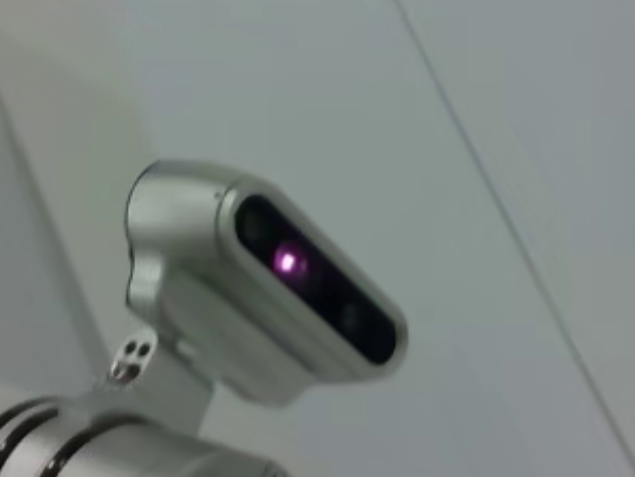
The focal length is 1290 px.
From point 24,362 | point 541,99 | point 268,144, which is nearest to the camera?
point 541,99

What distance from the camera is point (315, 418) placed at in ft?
3.343

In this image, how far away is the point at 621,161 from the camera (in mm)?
624

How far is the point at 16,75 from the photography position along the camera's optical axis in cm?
138.2

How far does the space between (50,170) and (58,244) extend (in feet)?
0.407

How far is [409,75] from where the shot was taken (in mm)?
742

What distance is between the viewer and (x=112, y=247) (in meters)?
1.331

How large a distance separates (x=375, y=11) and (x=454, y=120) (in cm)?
8.2

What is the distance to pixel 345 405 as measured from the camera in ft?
3.145

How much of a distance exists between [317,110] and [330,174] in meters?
0.045

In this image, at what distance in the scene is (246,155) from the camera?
95.3 centimetres

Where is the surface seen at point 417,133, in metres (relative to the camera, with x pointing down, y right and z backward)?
(-0.061, 0.059, -0.756)

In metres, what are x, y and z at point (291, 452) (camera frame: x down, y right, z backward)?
(0.176, -0.021, -1.064)

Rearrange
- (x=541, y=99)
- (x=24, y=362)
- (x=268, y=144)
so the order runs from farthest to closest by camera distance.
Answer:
(x=24, y=362), (x=268, y=144), (x=541, y=99)

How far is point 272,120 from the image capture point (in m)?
0.899

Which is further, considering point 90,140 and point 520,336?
point 90,140

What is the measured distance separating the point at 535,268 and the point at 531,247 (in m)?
0.014

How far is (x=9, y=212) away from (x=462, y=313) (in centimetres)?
85.7

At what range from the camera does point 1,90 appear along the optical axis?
4.782 ft

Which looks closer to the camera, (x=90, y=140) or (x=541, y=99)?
(x=541, y=99)

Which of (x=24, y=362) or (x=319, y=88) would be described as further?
(x=24, y=362)

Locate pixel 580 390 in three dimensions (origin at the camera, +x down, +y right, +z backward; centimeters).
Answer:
(8.4, 14.5, -71.7)

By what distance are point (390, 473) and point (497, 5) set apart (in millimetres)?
411
